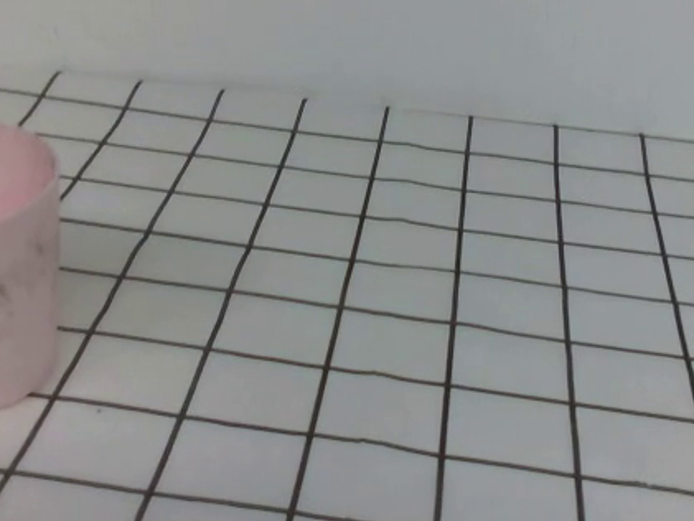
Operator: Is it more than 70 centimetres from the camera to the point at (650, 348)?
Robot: No
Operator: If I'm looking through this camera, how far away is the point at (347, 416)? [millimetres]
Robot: About 366 millimetres
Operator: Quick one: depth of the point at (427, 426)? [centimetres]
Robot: About 37 centimetres
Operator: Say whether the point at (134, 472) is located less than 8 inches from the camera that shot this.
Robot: No
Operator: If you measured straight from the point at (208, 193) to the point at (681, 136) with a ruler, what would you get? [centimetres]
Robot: About 27 centimetres
